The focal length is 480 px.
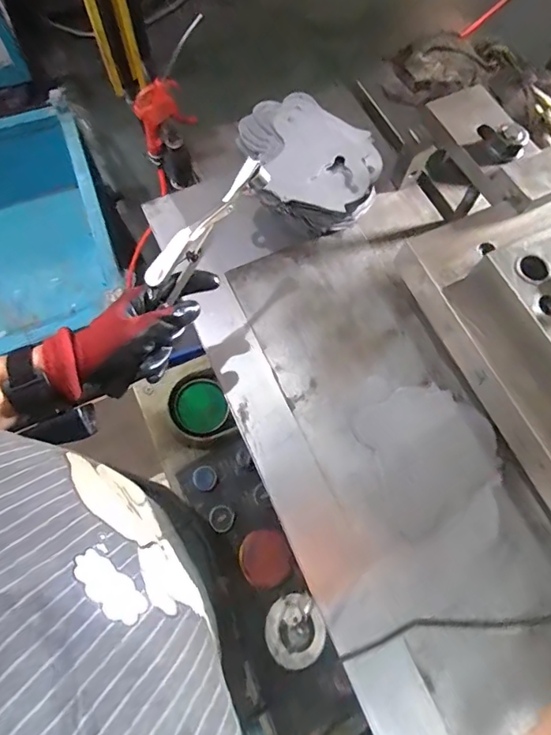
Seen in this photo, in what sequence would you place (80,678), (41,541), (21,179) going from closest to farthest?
(80,678) < (41,541) < (21,179)

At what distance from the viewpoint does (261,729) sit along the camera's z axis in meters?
0.58

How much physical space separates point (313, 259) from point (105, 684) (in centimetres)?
51.6

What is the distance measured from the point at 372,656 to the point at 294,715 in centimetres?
13.2

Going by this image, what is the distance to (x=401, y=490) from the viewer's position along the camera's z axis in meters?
0.56

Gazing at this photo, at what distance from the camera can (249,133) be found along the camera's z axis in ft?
1.87

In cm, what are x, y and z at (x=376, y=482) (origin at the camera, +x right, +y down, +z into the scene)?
(11.2, 12.1, 56.3)

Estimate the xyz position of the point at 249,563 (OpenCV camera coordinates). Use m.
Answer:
(-0.031, 0.218, 0.592)

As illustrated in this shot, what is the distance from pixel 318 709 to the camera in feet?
1.92

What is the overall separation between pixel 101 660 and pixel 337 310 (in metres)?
0.46

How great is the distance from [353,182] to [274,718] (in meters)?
0.60

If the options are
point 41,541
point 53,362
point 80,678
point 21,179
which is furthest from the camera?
point 21,179

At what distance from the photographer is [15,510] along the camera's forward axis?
0.27 metres

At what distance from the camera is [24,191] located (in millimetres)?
1551

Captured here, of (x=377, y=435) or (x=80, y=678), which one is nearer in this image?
(x=80, y=678)

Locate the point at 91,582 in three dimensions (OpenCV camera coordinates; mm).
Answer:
(-94, 106, 260)

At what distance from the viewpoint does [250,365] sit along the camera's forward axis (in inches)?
23.50

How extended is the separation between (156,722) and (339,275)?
0.50 m

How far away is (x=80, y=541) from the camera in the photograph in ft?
0.91

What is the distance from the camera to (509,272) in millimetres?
424

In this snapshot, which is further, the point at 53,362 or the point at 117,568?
the point at 53,362

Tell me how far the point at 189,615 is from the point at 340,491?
0.987 feet

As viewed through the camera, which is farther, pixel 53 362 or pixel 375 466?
pixel 375 466
